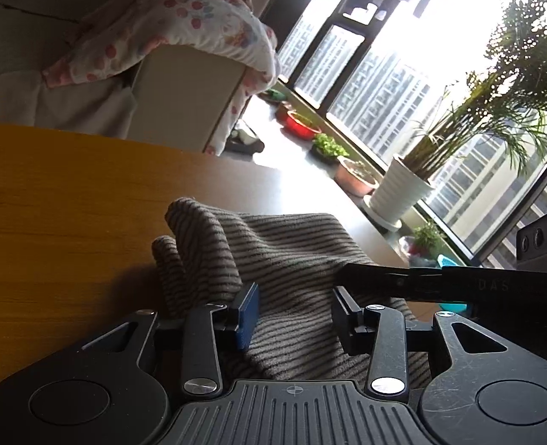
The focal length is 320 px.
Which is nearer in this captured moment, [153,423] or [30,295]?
[153,423]

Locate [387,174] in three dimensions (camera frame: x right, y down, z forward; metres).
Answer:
(0.723, -0.303, 1.918)

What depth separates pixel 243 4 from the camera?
595mm

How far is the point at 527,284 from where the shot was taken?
135 mm

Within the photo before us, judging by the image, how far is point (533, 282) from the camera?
0.437ft

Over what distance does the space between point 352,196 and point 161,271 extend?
7.018 ft

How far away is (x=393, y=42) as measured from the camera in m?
2.36

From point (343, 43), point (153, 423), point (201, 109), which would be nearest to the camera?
point (153, 423)

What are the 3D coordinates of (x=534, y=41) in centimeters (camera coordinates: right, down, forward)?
(156.0, -109.8, 119.2)

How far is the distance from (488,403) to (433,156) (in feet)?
6.46

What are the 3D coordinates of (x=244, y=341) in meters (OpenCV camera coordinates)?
(-0.011, 0.042, 0.106)

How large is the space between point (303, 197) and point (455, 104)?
185.9cm

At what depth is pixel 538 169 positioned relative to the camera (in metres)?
1.46

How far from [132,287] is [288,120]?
2.69 meters

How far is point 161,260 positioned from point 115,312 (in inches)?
1.67

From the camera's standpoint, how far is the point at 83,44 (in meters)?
0.48

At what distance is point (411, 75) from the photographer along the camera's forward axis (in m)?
2.25

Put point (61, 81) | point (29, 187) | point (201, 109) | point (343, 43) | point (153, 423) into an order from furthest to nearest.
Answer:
point (343, 43) > point (201, 109) > point (61, 81) > point (29, 187) > point (153, 423)

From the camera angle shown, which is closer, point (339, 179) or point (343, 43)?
point (339, 179)

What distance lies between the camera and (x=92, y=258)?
18.1cm

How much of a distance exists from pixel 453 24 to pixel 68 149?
2.62m

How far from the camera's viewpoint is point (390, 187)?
6.185 ft

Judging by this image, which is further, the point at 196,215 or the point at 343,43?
the point at 343,43
